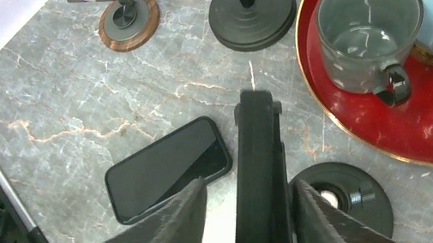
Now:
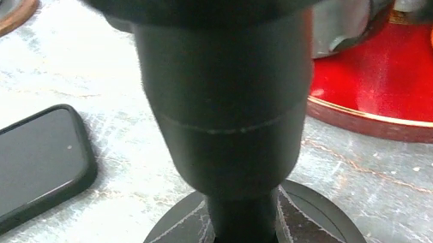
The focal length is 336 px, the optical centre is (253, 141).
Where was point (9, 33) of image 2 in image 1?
[146, 42]
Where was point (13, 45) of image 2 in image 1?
[153, 54]
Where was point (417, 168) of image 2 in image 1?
[411, 177]
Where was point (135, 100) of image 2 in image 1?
hidden
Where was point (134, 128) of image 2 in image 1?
hidden
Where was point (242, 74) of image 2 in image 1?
moved
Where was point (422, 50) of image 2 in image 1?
out of view
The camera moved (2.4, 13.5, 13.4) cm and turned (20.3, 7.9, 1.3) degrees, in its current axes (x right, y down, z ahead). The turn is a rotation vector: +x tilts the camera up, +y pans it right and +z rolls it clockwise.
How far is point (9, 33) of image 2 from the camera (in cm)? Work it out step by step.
Same point in image 1: (146, 42)
Lens distortion: too large to triangulate
Depth: about 31.8 cm
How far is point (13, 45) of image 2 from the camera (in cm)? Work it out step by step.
Same point in image 1: (153, 54)
Lens distortion: small
Without the rotation = (153, 54) rotated by (-20.3, -7.9, -1.3) degrees = (103, 177)
Shift in y = 177 - 45 = 132 px
Pixels from centre = 177 - 141 = 36 px
Depth = (focal length * move down - pixels from centre * move ahead) / shift = (336 * 13.5 - 36 * 13.4) / 132 = (4536 - 482.4) / 132 = 4053.6 / 132 = 30.7 cm
